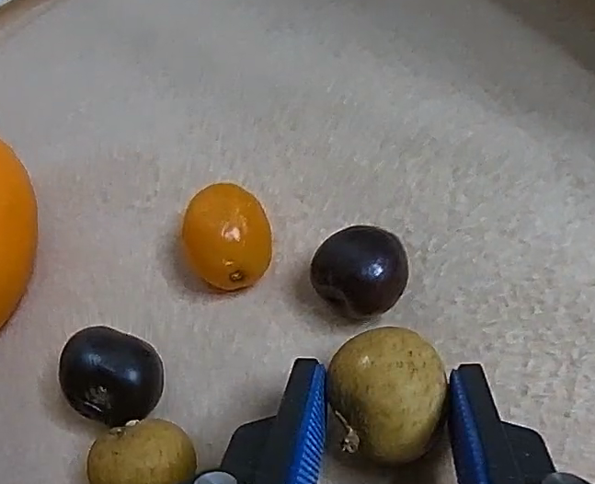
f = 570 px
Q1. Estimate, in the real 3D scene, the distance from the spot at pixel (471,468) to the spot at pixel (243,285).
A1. 8.2 centimetres

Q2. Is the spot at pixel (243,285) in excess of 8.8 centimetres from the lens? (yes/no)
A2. yes

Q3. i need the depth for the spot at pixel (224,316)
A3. 15.0 centimetres

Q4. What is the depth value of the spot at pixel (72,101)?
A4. 20.6 centimetres

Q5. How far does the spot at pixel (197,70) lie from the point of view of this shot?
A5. 20.0 centimetres

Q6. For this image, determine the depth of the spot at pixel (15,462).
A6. 13.9 centimetres

